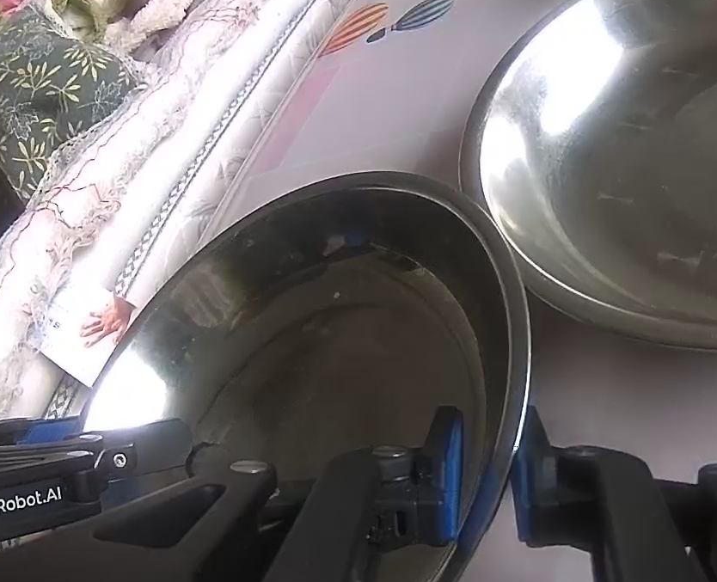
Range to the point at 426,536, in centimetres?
9.6cm
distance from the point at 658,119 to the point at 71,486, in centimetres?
23.5cm
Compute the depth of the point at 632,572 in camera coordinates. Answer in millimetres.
59mm
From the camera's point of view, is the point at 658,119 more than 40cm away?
no
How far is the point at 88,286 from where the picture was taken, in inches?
15.8in
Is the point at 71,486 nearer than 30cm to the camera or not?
yes
